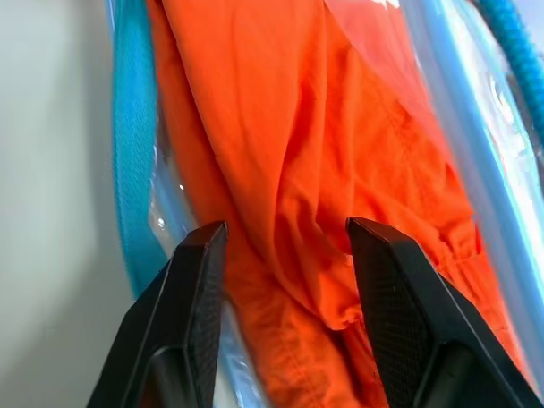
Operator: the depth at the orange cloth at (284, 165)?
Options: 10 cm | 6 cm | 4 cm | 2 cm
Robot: 10 cm
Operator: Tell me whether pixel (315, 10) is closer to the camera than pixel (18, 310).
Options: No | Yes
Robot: No
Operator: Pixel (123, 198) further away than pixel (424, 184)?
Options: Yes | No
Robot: No
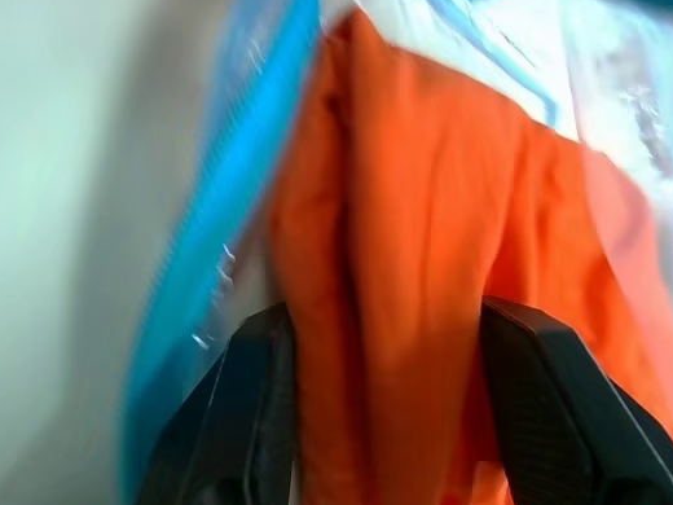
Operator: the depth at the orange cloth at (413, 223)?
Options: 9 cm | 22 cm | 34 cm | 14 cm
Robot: 9 cm
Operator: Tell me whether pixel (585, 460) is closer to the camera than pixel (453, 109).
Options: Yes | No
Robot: Yes
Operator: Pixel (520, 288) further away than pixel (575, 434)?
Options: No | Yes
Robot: Yes
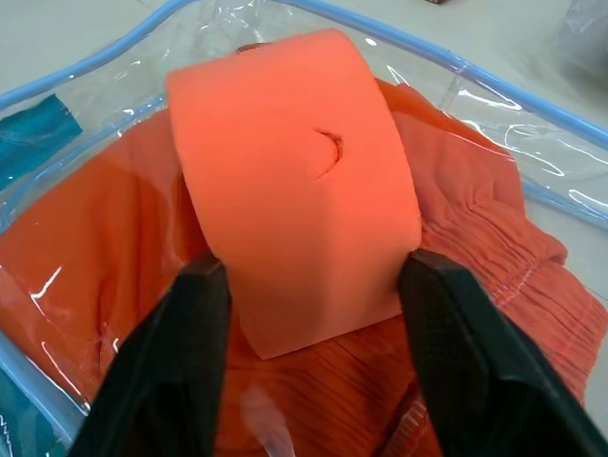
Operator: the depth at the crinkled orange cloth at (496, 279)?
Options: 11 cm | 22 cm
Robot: 11 cm
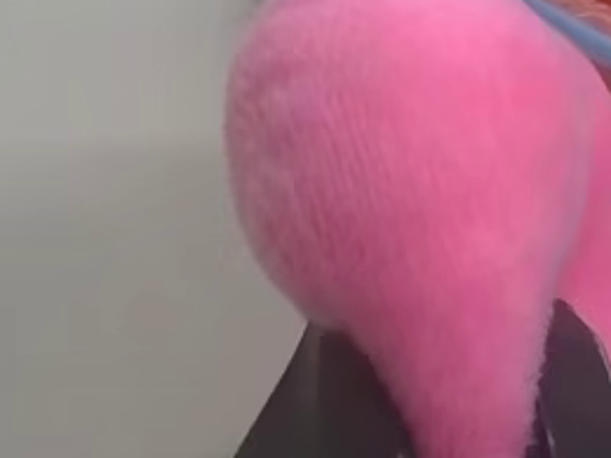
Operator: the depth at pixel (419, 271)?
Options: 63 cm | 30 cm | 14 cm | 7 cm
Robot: 7 cm
